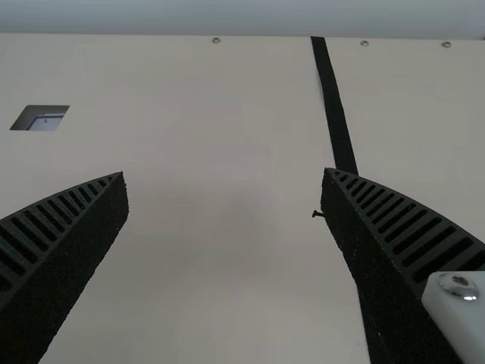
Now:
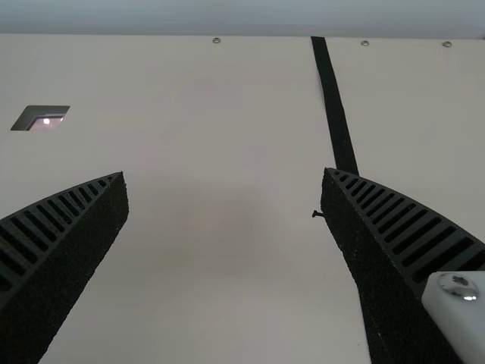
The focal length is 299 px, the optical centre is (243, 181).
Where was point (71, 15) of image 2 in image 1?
[71, 14]
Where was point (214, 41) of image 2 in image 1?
[213, 41]
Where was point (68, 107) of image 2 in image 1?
[67, 106]
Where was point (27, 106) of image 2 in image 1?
[27, 106]
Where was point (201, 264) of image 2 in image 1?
[201, 264]
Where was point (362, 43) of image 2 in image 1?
[362, 43]
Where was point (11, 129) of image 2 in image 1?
[11, 128]
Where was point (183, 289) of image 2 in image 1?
[183, 289]
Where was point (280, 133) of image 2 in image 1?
[280, 133]
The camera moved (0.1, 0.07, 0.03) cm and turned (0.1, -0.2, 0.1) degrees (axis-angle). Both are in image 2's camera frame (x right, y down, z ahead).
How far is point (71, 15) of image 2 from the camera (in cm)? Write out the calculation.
Match in image 1: (71, 14)
Lens distortion: small
With the camera's turn undone = (71, 14) rotated by (-0.1, 0.2, -0.1) degrees = (72, 15)
Disparity in x = 72 − 71 = 1 px, too small to triangulate
Depth by eye ≈ 55.5 cm
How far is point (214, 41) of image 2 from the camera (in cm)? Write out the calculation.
Match in image 1: (213, 41)
Lens distortion: small
With the camera's turn undone = (213, 41) rotated by (-0.1, 0.2, -0.1) degrees = (214, 42)
Disparity in y = 42 − 41 = 1 px, too small to triangulate
Depth by eye ≈ 51.3 cm
